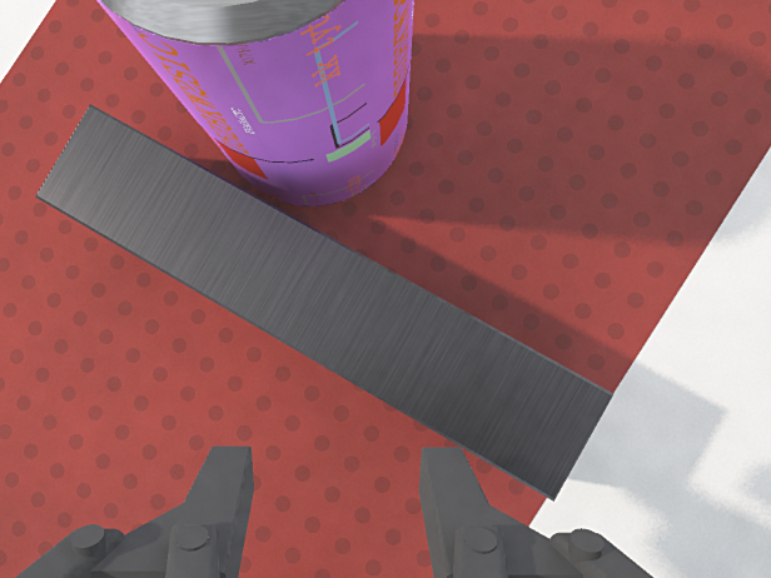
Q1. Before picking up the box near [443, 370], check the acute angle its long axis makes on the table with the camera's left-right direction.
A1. 30 degrees

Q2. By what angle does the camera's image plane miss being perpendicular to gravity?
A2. 6 degrees

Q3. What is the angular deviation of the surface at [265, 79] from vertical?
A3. 0 degrees

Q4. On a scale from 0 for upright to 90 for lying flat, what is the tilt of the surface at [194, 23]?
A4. 45 degrees

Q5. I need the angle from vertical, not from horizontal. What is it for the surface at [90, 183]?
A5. 90 degrees

